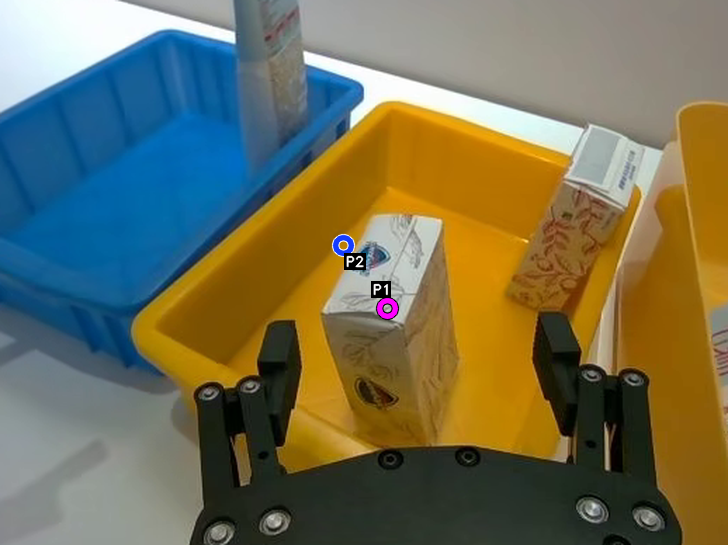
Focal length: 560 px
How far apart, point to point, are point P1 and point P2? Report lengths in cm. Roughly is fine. About 18cm
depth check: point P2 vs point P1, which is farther Point P2
